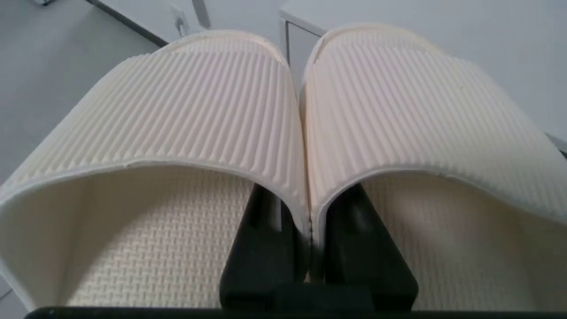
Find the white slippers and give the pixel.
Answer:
(204, 105)

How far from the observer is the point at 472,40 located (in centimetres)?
33.4

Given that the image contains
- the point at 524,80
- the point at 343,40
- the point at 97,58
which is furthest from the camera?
the point at 97,58

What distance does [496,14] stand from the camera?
351 millimetres

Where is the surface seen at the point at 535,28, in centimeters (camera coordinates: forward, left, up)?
(33.8, -29.6, 15.1)

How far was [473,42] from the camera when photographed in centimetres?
33.3

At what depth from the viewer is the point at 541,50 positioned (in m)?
0.323

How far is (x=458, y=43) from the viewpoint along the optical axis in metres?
0.332

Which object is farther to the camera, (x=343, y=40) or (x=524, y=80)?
(x=524, y=80)

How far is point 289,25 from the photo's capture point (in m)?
0.369

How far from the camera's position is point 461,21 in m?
0.349

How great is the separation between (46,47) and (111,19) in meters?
0.388

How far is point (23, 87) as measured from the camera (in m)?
1.549

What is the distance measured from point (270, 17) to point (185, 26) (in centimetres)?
56.0

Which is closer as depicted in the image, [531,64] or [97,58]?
[531,64]

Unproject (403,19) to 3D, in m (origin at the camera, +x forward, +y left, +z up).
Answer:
(0.354, -0.148, 0.171)

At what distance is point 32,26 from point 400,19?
2230 mm

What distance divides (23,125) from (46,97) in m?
0.179
